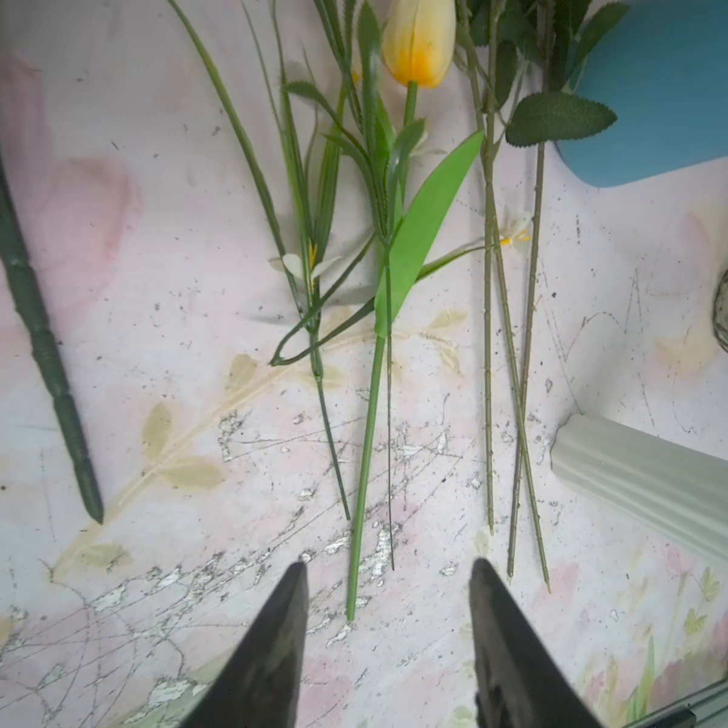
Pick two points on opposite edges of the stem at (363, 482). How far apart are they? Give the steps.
True size ≈ 17.1 cm
Edge pixels: (347, 621), (380, 337)
Apparent size = √((380 - 347)² + (621 - 337)²) = 286 px
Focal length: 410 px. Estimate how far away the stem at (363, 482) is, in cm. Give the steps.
Distance from the camera = focal length × true size / apparent size = 410 × 17.1 / 286 = 24.5 cm
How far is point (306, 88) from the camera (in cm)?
19.0
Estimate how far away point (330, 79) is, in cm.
20.4
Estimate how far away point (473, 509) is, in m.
0.30
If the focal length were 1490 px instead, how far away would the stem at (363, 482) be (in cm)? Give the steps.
Distance from the camera = focal length × true size / apparent size = 1490 × 17.1 / 286 = 89.1 cm
